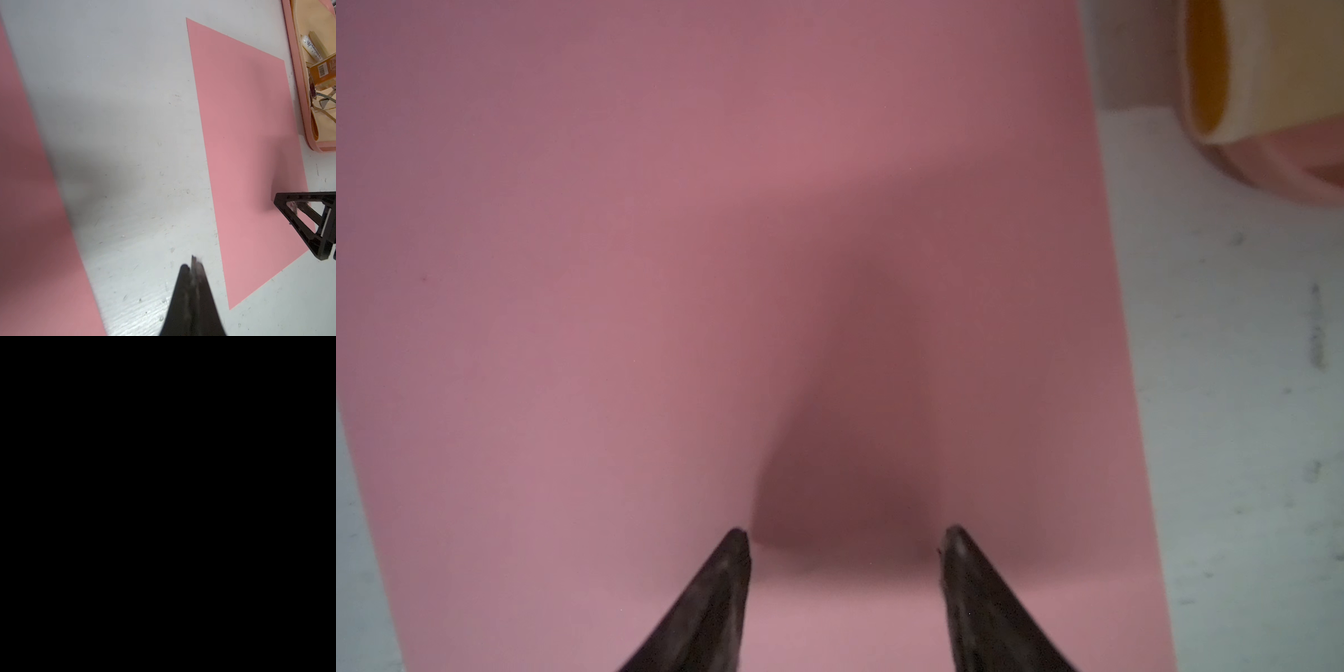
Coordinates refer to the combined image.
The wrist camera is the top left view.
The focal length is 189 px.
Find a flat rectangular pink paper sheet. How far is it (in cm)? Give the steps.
Pixel: (242, 146)
Edge pixels: (237, 40), (272, 277)
Apparent span = √((272 − 237)² + (277 − 40)²) = 240 px
Physical span ≈ 29.5 cm
Depth = focal length × physical span ÷ apparent span = 189 × 29.5 ÷ 240 = 23.2 cm
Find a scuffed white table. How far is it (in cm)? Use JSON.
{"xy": [126, 116], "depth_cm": 15.7}
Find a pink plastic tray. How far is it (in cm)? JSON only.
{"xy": [329, 146], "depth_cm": 35.9}
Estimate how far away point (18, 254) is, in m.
0.11
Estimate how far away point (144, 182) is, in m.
0.16
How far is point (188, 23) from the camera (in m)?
0.21
